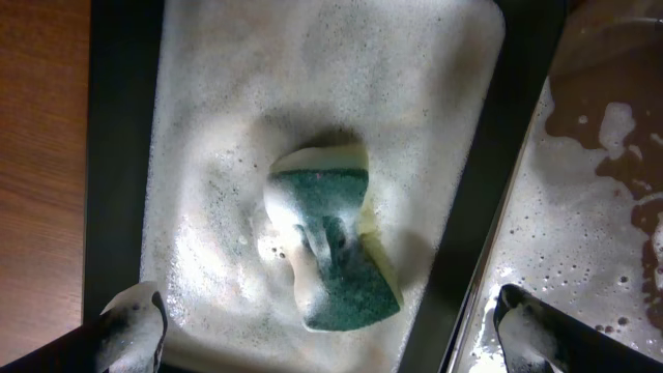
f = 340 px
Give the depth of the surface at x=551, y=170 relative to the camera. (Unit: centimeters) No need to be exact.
17
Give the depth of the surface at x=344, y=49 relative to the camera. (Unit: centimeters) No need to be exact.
17
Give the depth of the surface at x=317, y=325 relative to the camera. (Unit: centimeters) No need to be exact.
18
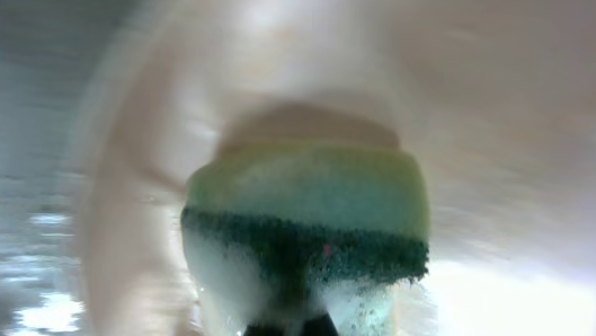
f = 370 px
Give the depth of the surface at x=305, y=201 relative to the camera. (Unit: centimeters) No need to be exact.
8
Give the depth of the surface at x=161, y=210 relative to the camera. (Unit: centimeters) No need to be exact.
9
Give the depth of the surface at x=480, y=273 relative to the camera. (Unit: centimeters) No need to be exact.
11
